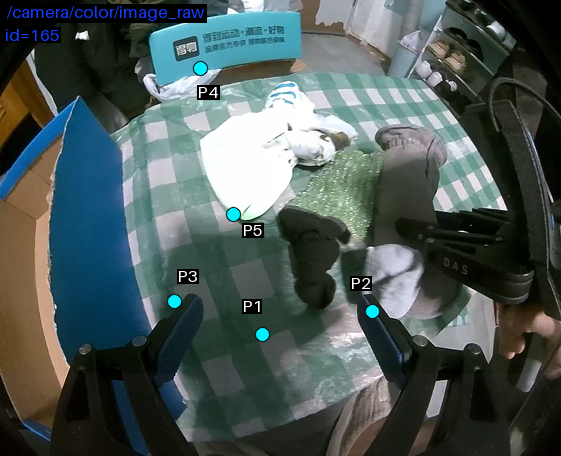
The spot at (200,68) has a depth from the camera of 329 millimetres.
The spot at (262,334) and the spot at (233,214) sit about 113 millimetres from each other.
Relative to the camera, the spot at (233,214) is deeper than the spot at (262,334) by 31 millimetres.
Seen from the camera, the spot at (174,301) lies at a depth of 164 millimetres.
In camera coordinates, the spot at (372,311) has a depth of 91 millimetres.
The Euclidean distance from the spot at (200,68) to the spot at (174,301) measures 450 millimetres.
